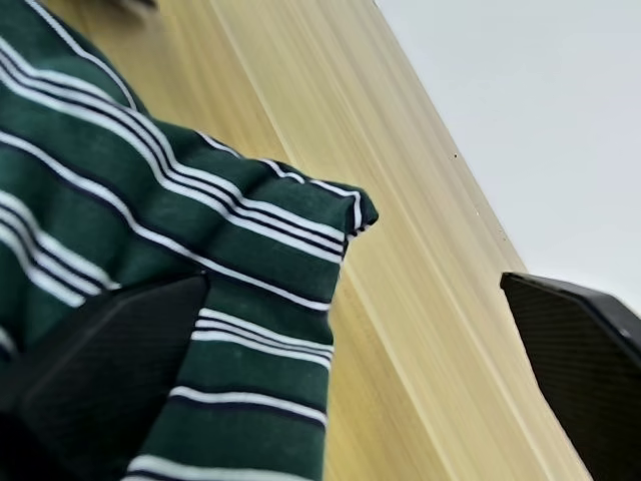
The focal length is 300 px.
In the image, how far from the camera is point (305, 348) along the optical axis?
10.7 cm

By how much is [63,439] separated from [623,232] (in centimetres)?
63.1

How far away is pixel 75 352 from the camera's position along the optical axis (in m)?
0.052

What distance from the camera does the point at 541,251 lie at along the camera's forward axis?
513mm

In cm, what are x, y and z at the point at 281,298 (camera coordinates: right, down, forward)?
(-1.6, 1.6, 11.5)

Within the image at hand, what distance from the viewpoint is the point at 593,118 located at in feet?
1.412

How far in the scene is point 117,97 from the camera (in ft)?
0.315

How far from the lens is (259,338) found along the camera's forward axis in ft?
0.350

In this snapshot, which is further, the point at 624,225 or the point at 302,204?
the point at 624,225

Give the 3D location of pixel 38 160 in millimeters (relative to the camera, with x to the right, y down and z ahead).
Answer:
(-79, -26, 83)

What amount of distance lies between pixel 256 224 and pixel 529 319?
95 millimetres

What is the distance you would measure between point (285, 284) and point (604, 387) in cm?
9.3

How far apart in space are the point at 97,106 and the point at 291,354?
9.9 centimetres

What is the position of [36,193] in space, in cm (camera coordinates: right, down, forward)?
(-7.6, -1.6, 7.9)

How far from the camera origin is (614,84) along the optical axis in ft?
1.336

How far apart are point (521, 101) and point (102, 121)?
1.874 ft

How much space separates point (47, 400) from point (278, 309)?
7.0 cm

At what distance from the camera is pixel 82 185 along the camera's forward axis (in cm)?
8.2

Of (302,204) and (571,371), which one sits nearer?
(571,371)

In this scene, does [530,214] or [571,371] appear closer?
[571,371]

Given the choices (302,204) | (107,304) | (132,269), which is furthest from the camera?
(302,204)

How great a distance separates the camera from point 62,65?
90 mm

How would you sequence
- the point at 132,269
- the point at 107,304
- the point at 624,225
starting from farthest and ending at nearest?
the point at 624,225
the point at 132,269
the point at 107,304
